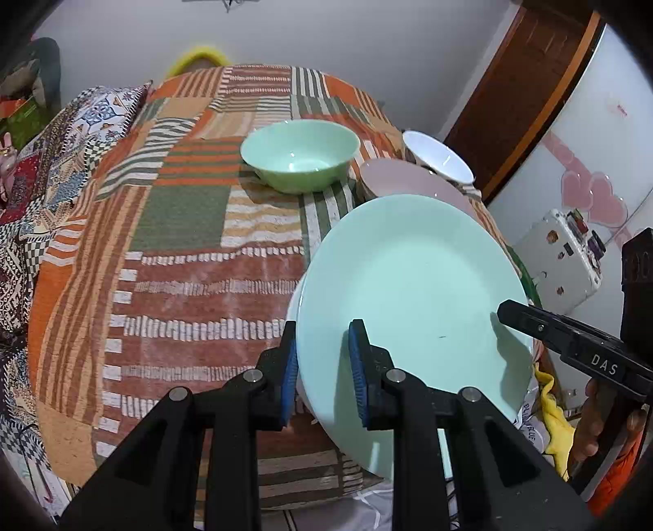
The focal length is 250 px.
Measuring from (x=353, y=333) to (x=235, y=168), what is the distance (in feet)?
0.923

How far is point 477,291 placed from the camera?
0.521ft

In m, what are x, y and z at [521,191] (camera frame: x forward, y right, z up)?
(1.041, 1.080, 0.404)

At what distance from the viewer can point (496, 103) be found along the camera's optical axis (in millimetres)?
1403

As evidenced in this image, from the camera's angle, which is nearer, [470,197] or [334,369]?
[334,369]

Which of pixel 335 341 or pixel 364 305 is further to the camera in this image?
pixel 364 305

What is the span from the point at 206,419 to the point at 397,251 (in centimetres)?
13.2

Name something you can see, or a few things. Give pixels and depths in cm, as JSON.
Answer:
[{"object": "green plate", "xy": [412, 294], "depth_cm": 14.5}, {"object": "patchwork blanket", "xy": [184, 245], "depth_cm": 22.3}]

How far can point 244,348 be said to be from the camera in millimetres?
188

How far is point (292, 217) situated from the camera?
0.264 meters

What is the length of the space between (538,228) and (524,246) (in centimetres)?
10.0

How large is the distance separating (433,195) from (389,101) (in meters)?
1.781

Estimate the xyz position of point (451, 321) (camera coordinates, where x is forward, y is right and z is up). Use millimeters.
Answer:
(144, 79, -37)

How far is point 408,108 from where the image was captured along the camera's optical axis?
67.81 inches

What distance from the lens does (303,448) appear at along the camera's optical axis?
0.145 meters

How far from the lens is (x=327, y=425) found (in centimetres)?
8.9

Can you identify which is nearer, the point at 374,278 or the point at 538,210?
the point at 374,278

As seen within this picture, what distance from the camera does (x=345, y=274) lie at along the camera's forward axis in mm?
128
